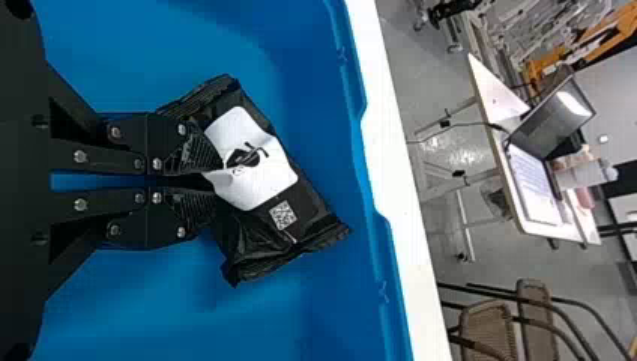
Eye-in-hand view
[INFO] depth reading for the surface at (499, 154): 0.926 metres
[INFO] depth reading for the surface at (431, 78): 2.705 metres
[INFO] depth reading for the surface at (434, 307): 0.370 metres
